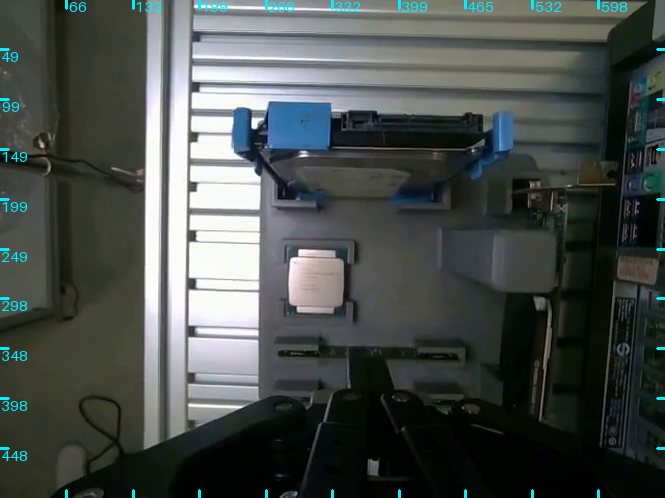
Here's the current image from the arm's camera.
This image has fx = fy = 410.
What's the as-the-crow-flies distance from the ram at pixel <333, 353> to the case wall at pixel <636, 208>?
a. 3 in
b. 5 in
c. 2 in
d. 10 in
d

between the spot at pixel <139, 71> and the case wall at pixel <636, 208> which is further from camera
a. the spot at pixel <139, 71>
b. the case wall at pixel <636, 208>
a

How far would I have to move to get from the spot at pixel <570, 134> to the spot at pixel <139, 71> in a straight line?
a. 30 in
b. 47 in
b

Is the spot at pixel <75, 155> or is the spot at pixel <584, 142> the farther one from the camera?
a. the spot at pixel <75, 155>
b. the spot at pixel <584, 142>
a

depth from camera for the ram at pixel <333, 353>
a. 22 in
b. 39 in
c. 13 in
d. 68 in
c

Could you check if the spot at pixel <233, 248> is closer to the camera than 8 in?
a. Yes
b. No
b

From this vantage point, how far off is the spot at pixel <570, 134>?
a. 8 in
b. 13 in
b

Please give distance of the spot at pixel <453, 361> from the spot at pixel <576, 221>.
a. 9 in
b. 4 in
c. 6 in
c

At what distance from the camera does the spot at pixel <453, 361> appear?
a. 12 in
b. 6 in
a

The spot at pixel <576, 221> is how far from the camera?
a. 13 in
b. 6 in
a

